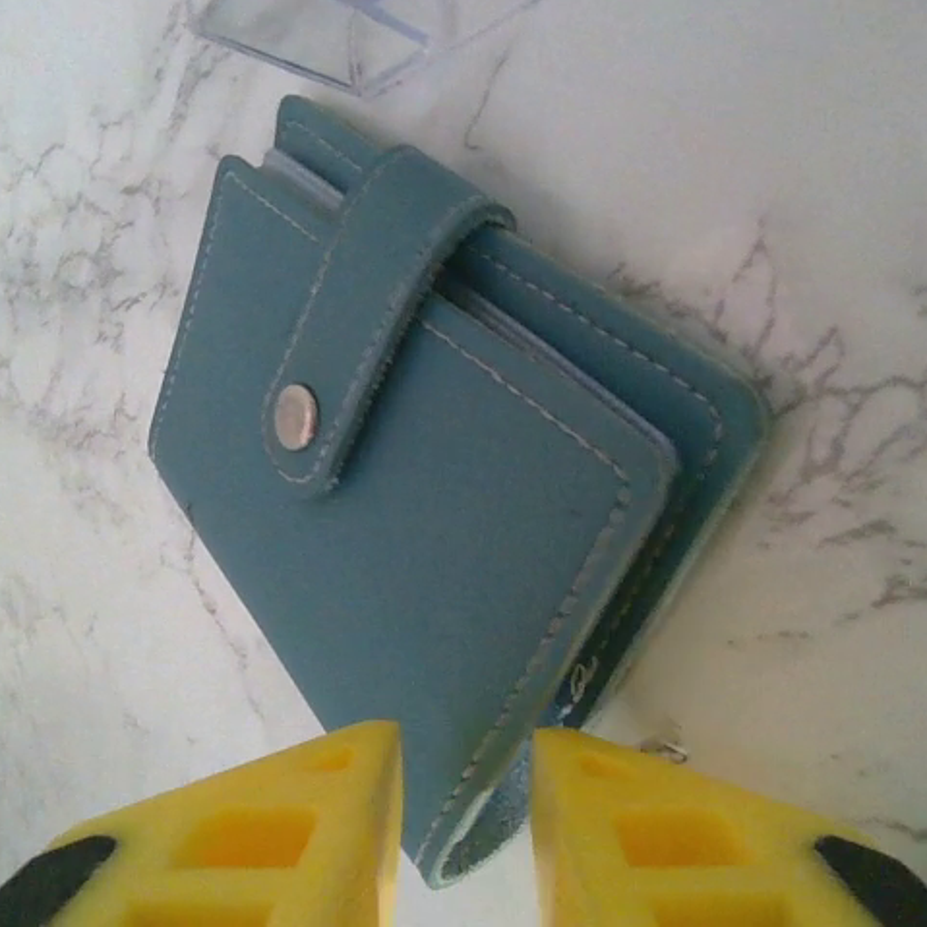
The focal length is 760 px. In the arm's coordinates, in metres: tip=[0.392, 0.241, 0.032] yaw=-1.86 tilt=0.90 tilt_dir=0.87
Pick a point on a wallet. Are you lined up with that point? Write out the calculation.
Wallet: pixel (444, 519)
Going straight down, the gripper lands at: (472, 760)
Error right in the image ≈ -0.007 m
Error up in the image ≈ 0.029 m
Image right, in the arm's axes = (cos(yaw), sin(yaw)) = (cos(-1.86), sin(-1.86)) = (-0.285, -0.958)
Image up, in the arm's axes = (-sin(yaw), cos(yaw)) = (0.958, -0.285)
Move = error right × image right + error up × image up = -0.007 × (-0.285, -0.958) + 0.029 × (0.958, -0.285) = (0.030, -0.002) m
Target = tip + move = (0.392, 0.241) + (0.030, -0.002) = (0.422, 0.239) m
Distance to move = √(0.030² + (-0.002)²) = 0.030 m
Lined up (within 0.02 m)? 0.030 ≥ 0.02, so no
